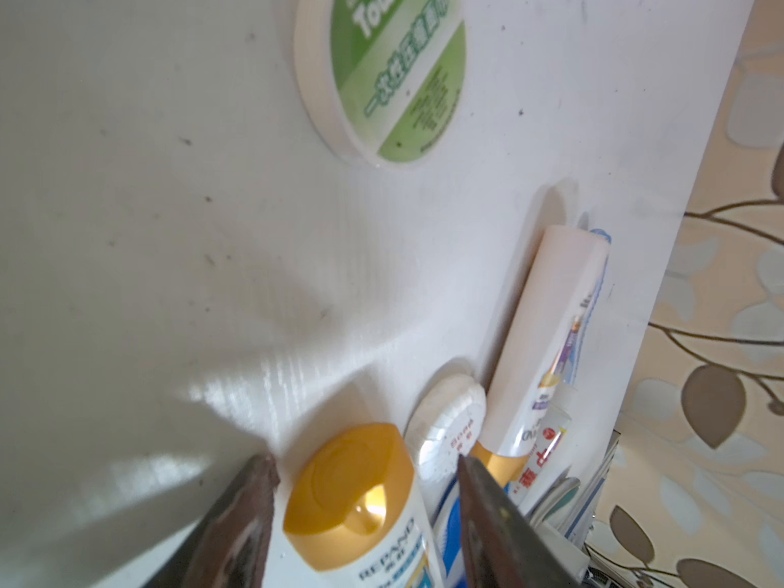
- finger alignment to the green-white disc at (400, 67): right 0.8 cm; up 9.3 cm
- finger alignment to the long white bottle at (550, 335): right 8.1 cm; up 0.1 cm
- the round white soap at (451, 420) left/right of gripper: right
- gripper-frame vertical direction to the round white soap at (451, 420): down
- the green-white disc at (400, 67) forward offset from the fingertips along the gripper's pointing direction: 2.4 cm
